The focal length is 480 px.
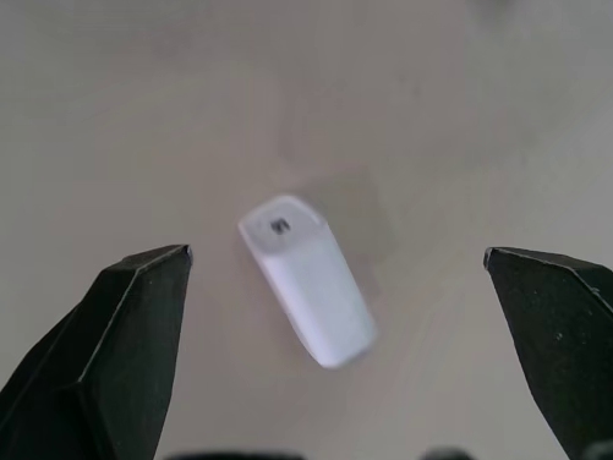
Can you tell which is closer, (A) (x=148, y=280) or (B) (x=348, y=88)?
(A) (x=148, y=280)

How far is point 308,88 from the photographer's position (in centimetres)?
17.0

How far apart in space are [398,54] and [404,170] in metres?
0.046

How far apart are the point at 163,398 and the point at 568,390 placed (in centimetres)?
6.8

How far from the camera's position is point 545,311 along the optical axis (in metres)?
0.083

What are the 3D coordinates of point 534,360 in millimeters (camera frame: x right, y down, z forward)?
(41, 23, 87)

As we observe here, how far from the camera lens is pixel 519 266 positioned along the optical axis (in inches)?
3.62

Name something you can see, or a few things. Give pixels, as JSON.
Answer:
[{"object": "white charger", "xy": [308, 279]}]

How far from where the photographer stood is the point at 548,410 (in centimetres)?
8.2

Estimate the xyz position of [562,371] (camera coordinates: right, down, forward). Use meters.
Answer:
(0.041, 0.023, 0.078)

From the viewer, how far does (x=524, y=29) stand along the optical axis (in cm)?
20.2

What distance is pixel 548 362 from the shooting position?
3.24 inches

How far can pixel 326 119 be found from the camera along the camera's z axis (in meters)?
0.176

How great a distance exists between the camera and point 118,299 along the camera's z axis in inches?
2.76

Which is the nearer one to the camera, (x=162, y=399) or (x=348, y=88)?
(x=162, y=399)

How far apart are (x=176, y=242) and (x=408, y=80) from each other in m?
0.107
